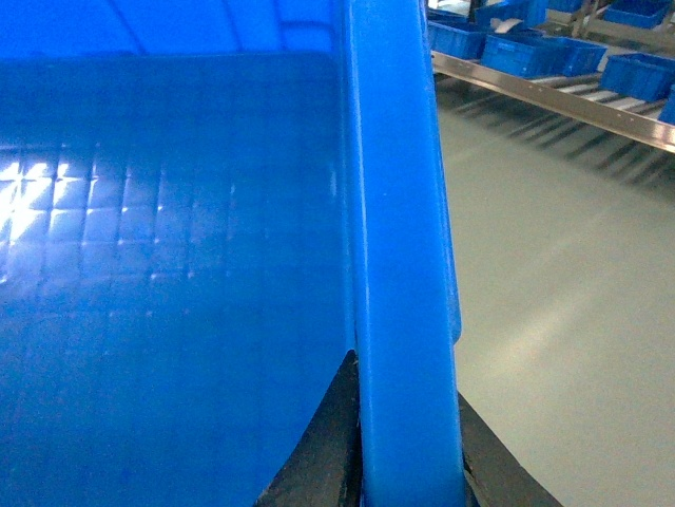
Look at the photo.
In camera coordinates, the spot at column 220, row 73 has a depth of 27 centimeters.
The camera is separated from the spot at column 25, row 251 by 24 centimeters.
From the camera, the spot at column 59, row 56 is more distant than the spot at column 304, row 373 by 5 centimeters.
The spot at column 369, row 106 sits 8 centimeters from the camera.
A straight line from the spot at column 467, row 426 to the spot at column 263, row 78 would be 25 centimeters long.
